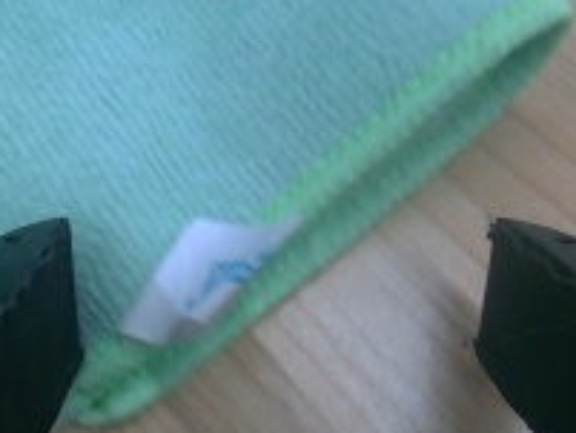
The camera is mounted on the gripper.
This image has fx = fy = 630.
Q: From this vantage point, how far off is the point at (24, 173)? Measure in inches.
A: 3.7in
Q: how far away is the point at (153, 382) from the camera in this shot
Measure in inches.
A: 4.2in
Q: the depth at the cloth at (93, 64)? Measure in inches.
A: 4.6in
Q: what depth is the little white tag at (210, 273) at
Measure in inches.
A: 4.0in
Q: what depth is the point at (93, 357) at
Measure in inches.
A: 3.7in
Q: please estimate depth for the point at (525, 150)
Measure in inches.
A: 5.1in
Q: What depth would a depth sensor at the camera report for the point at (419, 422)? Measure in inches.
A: 4.2in
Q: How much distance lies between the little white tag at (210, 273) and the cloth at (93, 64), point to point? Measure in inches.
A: 1.9in
